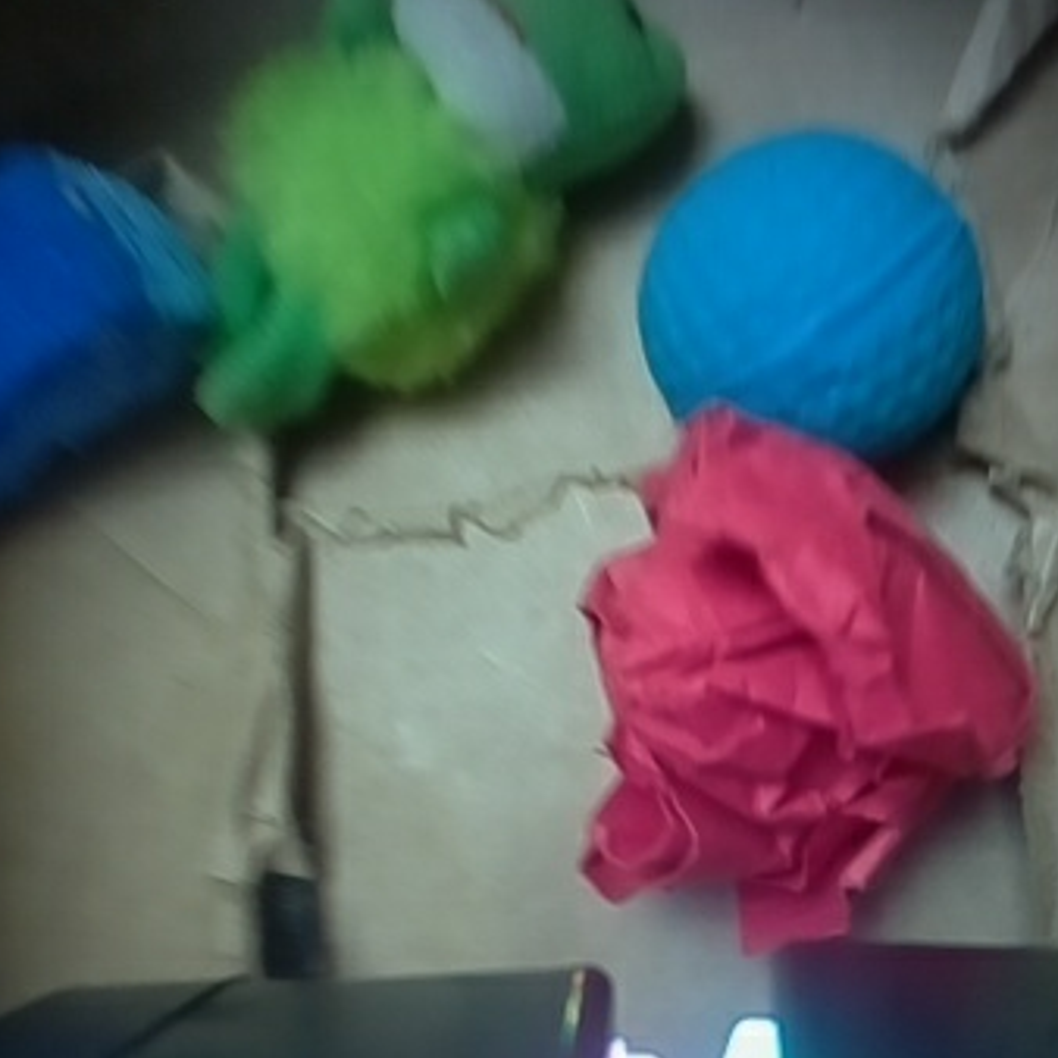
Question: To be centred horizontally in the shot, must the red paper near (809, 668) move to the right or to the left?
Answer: left

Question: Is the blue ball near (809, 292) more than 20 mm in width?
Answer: Yes

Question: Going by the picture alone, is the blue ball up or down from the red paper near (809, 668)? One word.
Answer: up

